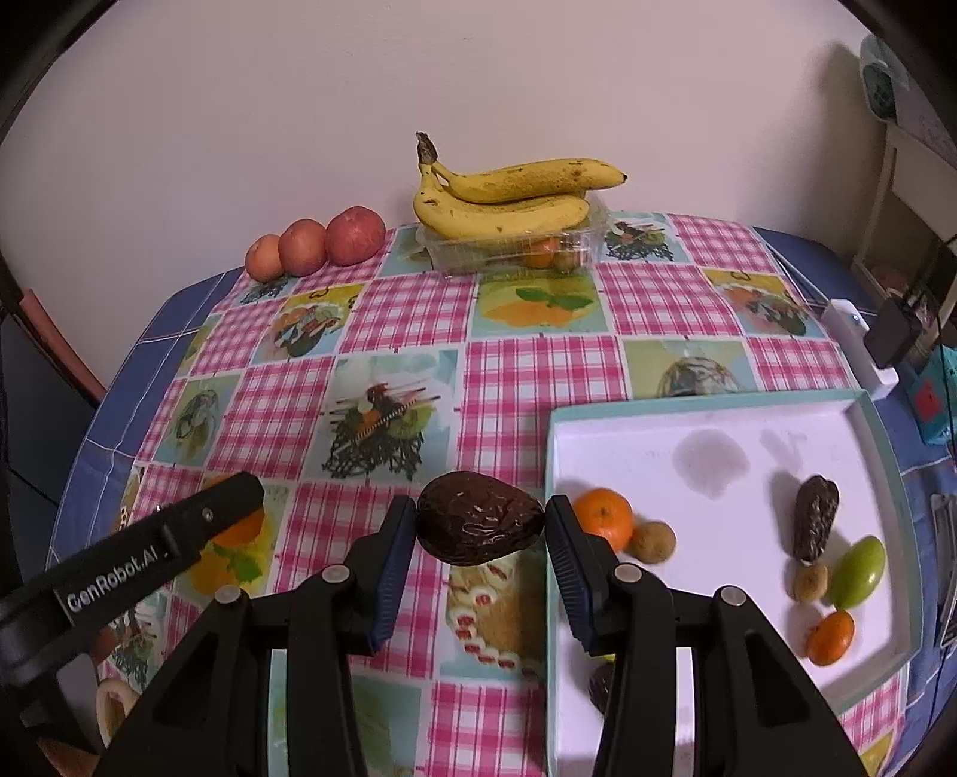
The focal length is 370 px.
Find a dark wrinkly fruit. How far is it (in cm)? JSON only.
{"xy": [480, 519], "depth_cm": 11.3}
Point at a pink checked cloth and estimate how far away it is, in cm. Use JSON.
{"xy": [526, 370], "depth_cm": 26.9}
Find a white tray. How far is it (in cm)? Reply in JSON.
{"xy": [706, 430], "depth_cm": 21.8}
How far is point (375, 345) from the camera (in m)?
0.311
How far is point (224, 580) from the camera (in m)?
0.210
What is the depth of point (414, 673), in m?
0.167
